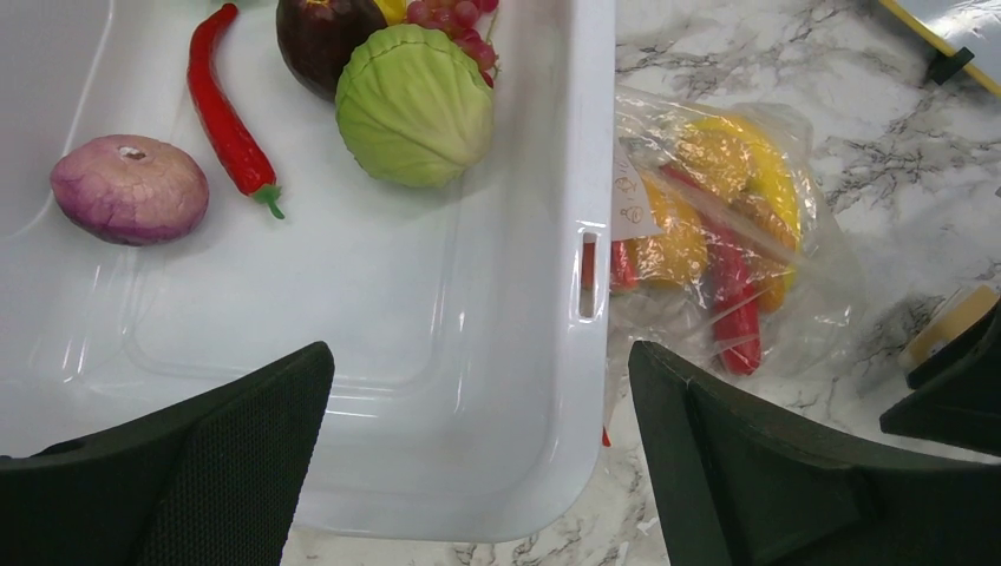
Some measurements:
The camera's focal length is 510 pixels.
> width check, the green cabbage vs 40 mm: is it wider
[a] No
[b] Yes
[b] Yes
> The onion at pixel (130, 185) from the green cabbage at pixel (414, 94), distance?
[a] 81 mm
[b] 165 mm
[b] 165 mm
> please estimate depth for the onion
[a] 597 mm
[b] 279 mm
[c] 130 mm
[b] 279 mm
